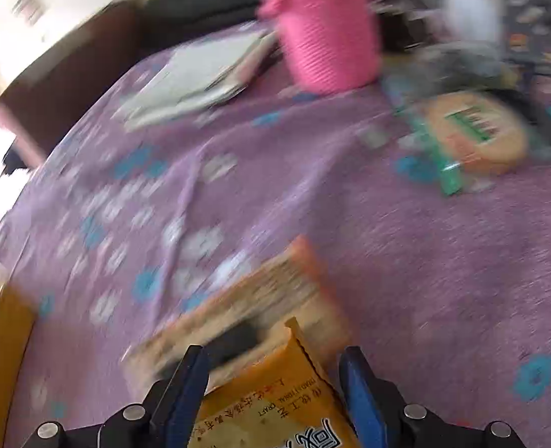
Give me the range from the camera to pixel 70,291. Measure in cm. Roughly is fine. 22 centimetres.
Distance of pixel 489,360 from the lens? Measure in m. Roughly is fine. 0.11 metres.
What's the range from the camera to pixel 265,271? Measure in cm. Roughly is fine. 15 centimetres.
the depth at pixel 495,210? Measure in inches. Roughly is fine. 6 inches.
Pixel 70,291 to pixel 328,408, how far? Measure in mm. 231 millimetres.
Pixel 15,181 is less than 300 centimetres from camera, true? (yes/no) Yes.
